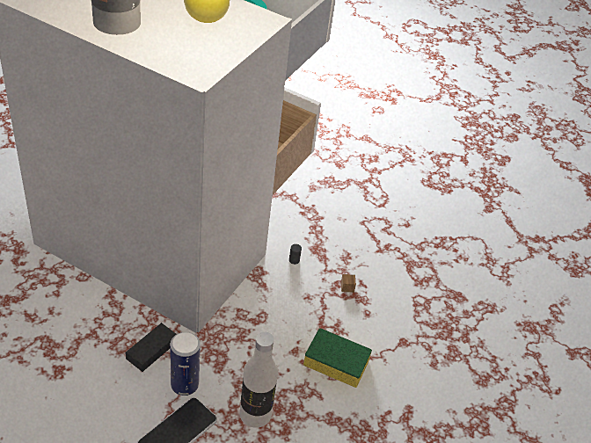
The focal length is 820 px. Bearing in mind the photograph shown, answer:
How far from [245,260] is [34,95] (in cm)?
53.8

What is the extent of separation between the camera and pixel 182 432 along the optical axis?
4.840ft

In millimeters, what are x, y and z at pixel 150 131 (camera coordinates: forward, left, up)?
(1337, 236, 147)

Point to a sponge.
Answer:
(337, 357)

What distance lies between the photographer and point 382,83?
2315 mm

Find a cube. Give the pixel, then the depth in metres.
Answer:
[348, 283], 1.739 metres

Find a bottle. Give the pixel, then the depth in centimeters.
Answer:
[259,383], 140.6 centimeters

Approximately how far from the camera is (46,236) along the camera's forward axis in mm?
1718

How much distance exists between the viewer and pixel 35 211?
1.678 meters

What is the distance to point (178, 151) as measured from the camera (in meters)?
1.332

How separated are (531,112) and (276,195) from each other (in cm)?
81.9

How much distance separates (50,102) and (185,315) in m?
0.487

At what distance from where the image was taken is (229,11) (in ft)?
4.553

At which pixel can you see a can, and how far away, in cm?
(185, 363), 145.9 cm

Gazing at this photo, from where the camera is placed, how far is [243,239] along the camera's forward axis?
5.383ft

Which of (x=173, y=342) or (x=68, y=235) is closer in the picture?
(x=173, y=342)

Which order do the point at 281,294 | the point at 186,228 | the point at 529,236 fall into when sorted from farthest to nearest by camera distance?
the point at 529,236, the point at 281,294, the point at 186,228

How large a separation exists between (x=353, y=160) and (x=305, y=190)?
17.3 cm

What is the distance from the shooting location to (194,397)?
1528 mm

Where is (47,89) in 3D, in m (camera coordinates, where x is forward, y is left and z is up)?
(1.412, 0.428, 0.228)

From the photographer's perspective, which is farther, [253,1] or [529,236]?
[529,236]
